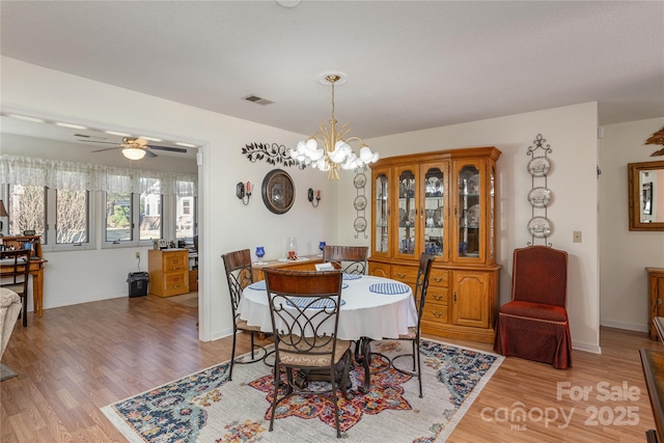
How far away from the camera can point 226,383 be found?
2.82 meters

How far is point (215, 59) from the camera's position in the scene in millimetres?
2578

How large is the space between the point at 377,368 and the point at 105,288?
503 centimetres

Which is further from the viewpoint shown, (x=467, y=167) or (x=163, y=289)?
(x=163, y=289)

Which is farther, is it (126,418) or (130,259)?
(130,259)

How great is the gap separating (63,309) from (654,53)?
724 centimetres

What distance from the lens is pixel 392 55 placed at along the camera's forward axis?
2514 millimetres

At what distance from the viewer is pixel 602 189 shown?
14.3 feet

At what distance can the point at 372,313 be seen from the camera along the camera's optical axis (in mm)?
2301

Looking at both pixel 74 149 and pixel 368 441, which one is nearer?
pixel 368 441

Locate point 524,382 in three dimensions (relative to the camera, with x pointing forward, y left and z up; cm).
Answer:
(283, -157, -131)

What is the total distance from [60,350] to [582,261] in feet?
17.7

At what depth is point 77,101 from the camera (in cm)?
289

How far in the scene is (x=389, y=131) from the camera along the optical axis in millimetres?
4723

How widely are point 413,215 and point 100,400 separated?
11.5 feet

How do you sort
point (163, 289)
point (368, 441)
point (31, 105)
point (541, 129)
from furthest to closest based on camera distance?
point (163, 289)
point (541, 129)
point (31, 105)
point (368, 441)

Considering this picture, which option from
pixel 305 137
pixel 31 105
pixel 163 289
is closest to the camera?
pixel 31 105

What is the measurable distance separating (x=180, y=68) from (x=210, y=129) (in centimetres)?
116

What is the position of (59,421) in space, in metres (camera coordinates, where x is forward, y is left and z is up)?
(2.28, 1.78, -1.31)

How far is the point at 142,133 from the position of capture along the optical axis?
329 cm

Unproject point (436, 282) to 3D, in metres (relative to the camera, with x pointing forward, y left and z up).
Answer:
(4.00, -1.20, -0.70)

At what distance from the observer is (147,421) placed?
2.28 metres

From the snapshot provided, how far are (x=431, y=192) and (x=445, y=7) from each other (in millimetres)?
2446
